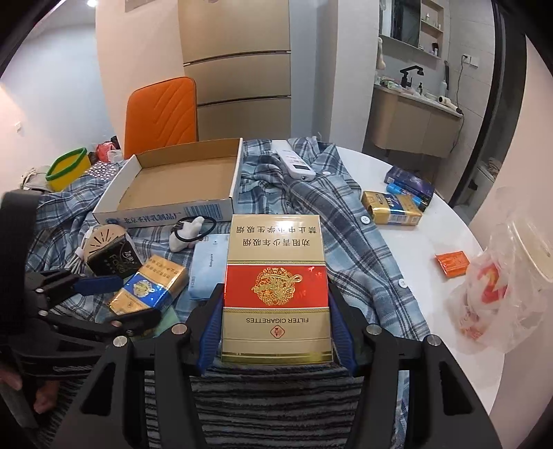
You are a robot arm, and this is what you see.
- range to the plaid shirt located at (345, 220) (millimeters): 229
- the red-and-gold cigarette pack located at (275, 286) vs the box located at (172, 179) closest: red-and-gold cigarette pack
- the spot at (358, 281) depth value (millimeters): 186
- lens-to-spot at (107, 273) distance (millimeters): 188
